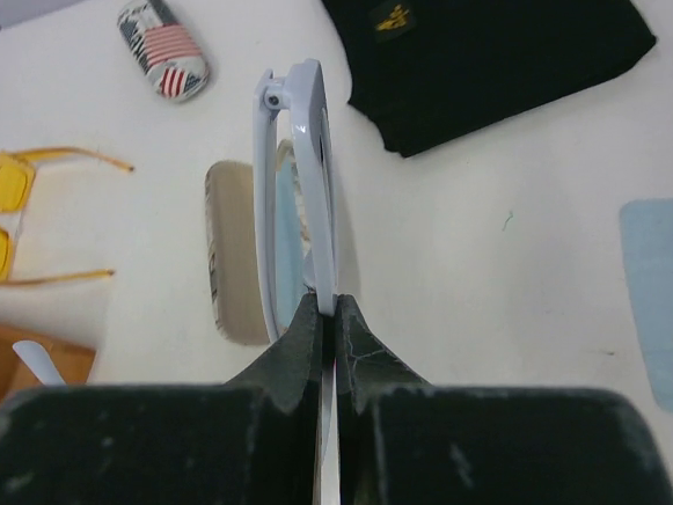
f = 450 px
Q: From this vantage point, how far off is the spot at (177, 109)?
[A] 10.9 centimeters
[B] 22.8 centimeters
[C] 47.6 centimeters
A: [C] 47.6 centimeters
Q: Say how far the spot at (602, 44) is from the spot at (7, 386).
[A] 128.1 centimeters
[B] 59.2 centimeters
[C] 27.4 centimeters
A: [B] 59.2 centimeters
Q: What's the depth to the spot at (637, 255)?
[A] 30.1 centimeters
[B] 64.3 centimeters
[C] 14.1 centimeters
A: [A] 30.1 centimeters
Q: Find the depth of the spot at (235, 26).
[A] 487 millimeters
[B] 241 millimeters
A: [A] 487 millimeters
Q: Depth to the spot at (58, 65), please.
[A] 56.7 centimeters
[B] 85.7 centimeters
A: [A] 56.7 centimeters
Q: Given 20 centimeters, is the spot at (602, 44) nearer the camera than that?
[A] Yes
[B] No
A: [B] No
